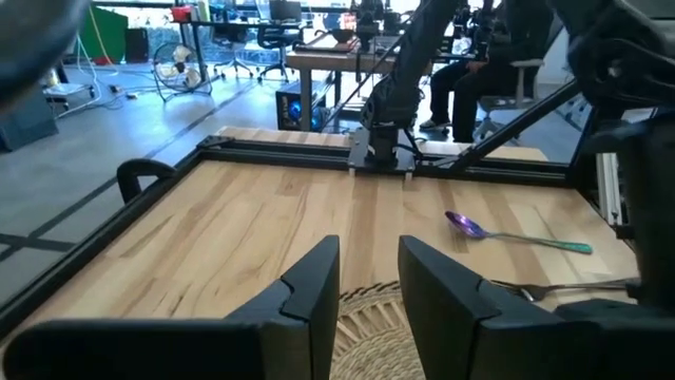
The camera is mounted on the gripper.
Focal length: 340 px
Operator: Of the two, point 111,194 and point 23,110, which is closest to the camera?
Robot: Point 111,194 is the nearer one.
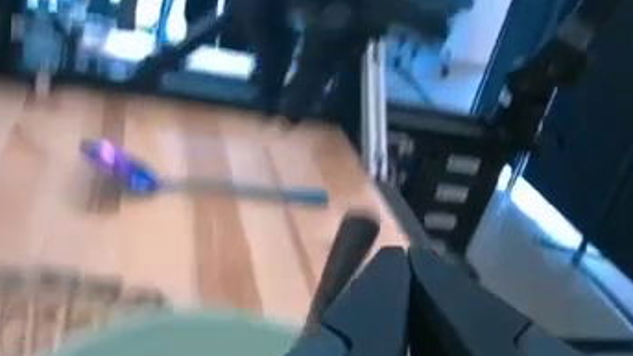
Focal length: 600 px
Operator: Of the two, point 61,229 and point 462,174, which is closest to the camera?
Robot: Point 61,229 is the nearer one.
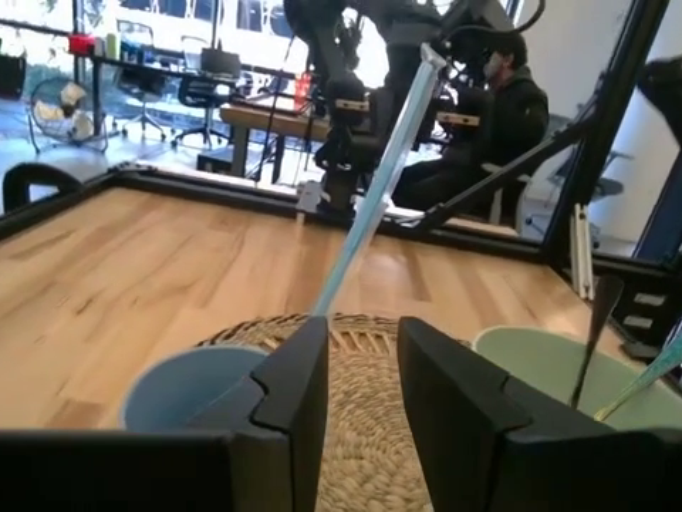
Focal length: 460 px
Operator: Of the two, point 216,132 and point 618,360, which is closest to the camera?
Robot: Point 618,360 is the nearer one.
